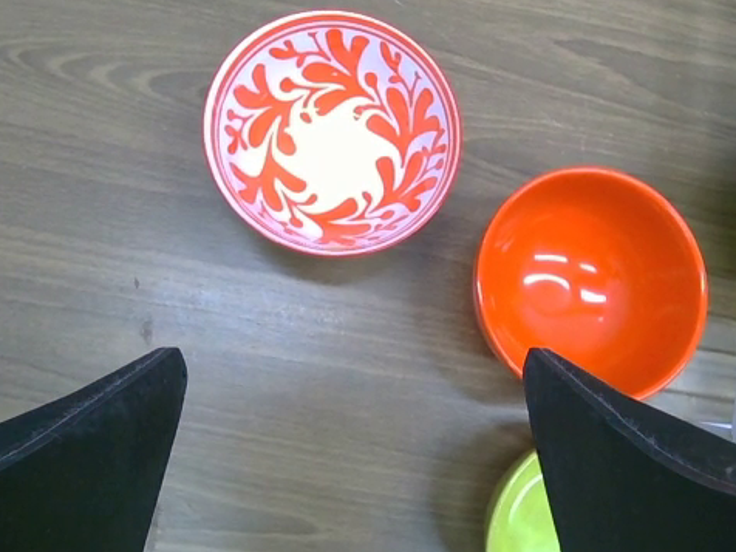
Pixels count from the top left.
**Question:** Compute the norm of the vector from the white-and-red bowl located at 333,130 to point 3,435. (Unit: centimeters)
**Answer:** 24.6 cm

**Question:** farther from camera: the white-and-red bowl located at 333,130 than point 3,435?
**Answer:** yes

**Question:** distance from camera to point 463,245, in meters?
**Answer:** 0.329 m

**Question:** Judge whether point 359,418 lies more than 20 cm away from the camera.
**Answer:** yes

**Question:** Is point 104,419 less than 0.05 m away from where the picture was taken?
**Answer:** no

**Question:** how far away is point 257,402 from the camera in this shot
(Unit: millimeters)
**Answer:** 304 mm

